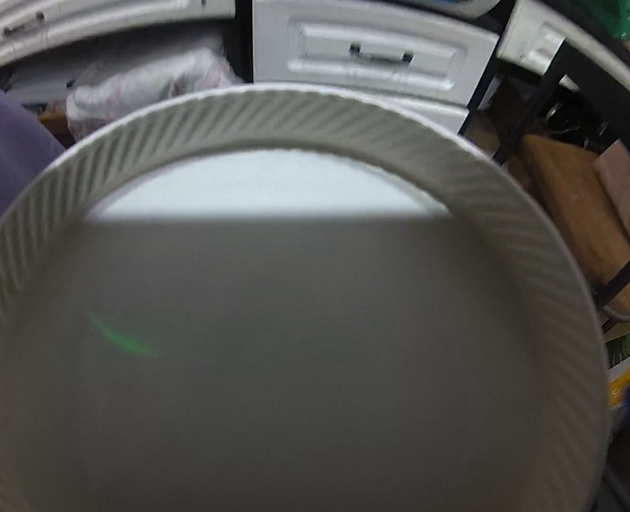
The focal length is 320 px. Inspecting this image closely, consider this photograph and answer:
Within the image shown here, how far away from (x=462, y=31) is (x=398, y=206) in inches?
19.85

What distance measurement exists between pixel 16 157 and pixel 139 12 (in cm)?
36.5

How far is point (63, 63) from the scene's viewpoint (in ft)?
1.62

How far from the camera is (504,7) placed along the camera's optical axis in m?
0.37

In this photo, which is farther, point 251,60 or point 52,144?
point 251,60

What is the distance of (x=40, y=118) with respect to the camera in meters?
0.46

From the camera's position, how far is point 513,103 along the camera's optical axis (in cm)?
74.9

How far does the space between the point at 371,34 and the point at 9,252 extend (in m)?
0.54

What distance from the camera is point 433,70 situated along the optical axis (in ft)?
1.59

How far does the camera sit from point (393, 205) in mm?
125

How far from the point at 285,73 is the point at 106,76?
0.36m

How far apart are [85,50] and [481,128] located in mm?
1088

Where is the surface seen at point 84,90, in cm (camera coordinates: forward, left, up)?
(44.6, 44.2, 32.0)

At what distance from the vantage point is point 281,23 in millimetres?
403

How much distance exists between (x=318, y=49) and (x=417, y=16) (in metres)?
0.18

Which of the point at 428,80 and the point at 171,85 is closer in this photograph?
the point at 171,85

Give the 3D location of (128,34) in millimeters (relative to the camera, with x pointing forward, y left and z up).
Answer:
(451, 364, 444)

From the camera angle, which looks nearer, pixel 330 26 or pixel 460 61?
pixel 330 26

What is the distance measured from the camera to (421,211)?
12.5 centimetres

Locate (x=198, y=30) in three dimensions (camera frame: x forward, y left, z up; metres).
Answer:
(0.440, 0.198, 0.398)

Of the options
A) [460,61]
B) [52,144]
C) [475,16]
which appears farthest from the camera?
[460,61]

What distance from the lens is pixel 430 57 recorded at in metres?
0.46

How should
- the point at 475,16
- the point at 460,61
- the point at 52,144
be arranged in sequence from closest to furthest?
1. the point at 52,144
2. the point at 475,16
3. the point at 460,61
